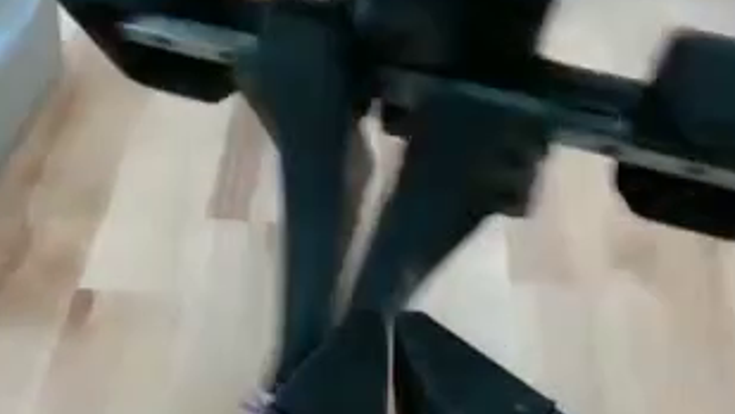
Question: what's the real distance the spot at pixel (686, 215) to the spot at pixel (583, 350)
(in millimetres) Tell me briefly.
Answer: Close to 109 mm.

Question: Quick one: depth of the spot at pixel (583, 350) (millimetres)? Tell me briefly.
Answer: About 300 mm from the camera.

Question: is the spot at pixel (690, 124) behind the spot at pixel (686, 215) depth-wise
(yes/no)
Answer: No.

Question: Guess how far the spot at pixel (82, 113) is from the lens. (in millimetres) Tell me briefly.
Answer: 372 mm from the camera.

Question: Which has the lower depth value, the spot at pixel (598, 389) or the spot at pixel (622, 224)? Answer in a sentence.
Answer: The spot at pixel (598, 389) is closer.

